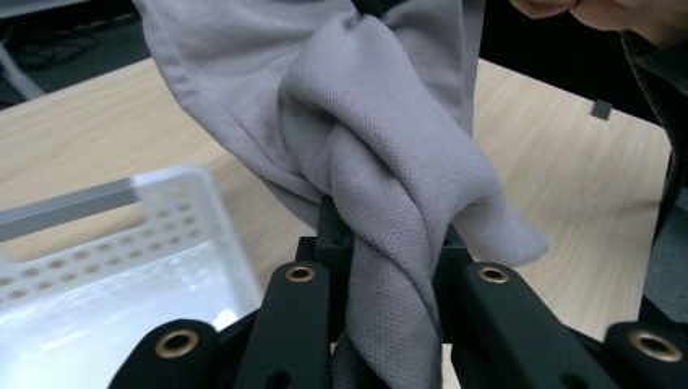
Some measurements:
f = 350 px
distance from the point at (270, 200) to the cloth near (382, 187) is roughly 0.255 metres
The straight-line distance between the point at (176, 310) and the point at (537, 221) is 0.316 metres.
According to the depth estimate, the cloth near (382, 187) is 0.076 metres from the camera.
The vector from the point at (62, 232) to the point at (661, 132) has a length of 0.664 metres.
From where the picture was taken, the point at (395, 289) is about 0.070 metres away.
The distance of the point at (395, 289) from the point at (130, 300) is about 0.246 metres.
